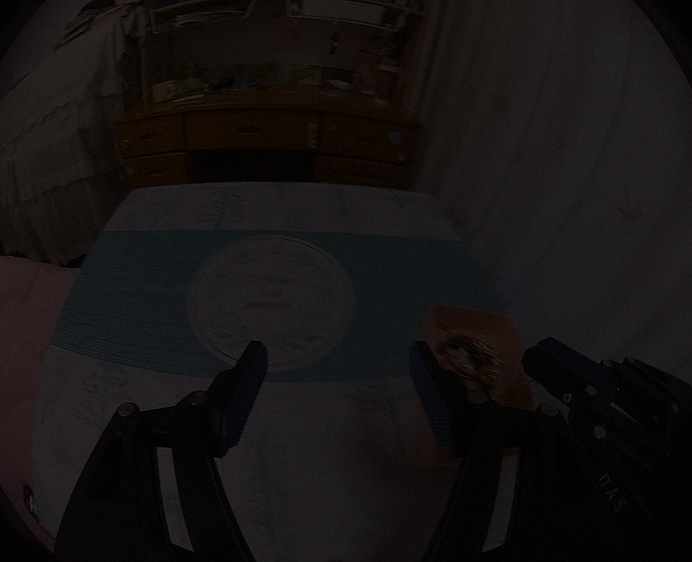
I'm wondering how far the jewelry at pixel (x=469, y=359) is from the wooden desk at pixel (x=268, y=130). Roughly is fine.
87 cm

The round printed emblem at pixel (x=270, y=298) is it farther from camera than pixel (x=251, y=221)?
no

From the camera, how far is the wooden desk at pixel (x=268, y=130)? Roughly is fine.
79 cm

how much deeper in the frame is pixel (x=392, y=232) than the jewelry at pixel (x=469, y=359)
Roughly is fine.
17 cm

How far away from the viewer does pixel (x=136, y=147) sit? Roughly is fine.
72 cm

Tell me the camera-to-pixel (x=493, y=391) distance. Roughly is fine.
26 cm

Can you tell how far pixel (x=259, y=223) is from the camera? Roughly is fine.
40 cm

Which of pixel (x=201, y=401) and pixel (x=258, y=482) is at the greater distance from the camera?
pixel (x=258, y=482)

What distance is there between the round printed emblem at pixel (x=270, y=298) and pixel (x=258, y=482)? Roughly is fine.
21 cm

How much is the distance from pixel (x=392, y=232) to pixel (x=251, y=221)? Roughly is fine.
23 cm

